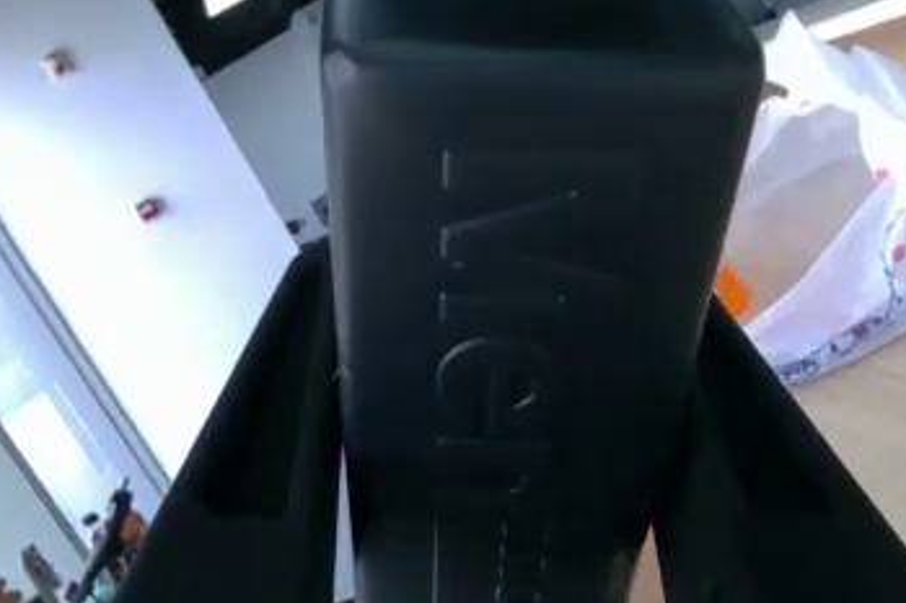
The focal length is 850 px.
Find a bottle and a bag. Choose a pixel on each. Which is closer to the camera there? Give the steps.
Bottle: at (544, 50), depth ~ 6.3 cm
Bag: at (873, 210), depth ~ 57.0 cm
Comparison: 6.3 < 57.0
Closer: bottle
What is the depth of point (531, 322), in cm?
7.8
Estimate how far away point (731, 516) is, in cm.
7.9
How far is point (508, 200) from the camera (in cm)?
7.0
